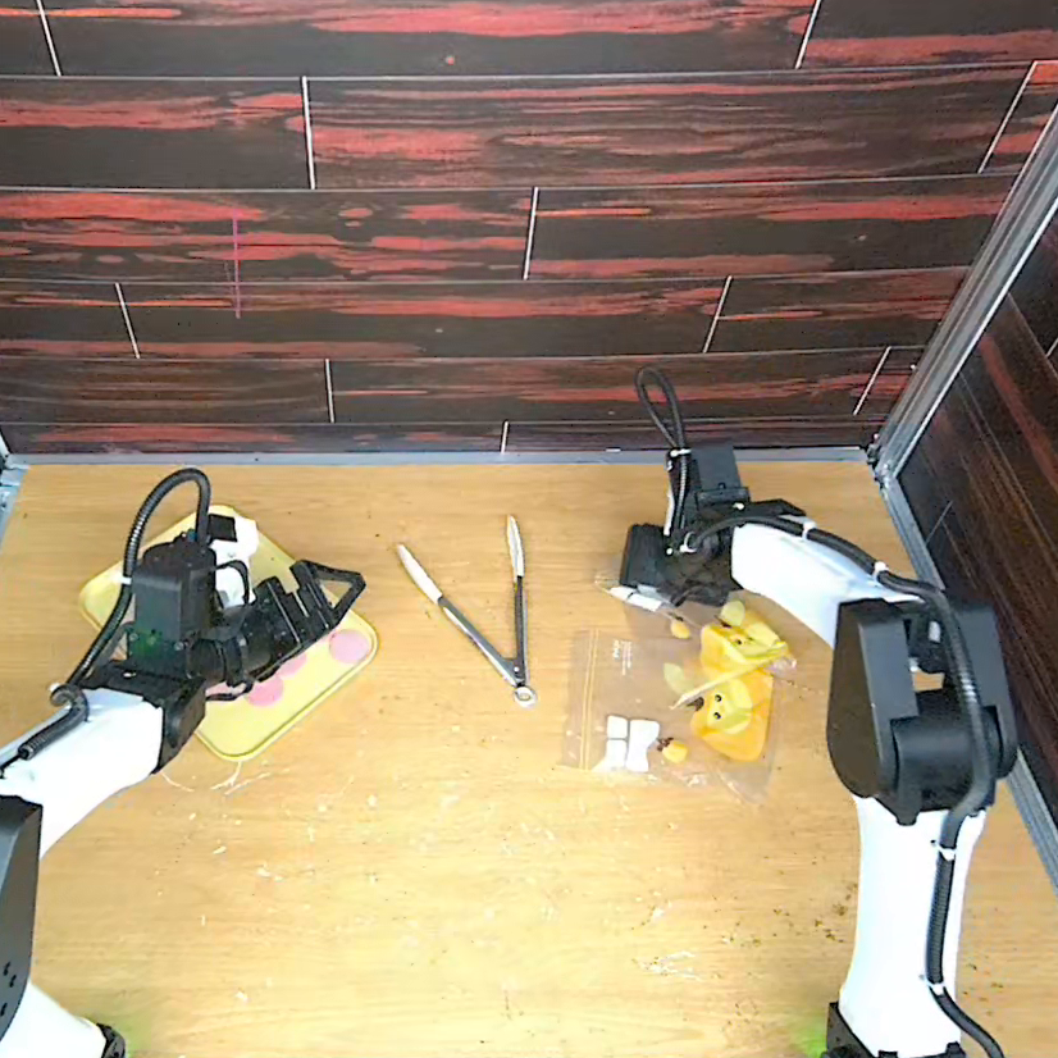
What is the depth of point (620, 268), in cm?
102.7
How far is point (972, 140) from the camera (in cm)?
91.9
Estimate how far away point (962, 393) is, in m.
1.10
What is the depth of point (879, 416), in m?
1.21
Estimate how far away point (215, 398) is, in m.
1.18
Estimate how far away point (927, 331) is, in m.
1.10
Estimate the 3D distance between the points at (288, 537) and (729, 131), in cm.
64.0
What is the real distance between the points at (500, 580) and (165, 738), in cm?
52.0
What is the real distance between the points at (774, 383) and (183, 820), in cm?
85.4
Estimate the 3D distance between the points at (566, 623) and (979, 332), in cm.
57.1
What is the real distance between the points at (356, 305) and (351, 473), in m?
0.25
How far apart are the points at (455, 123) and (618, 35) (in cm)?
16.1
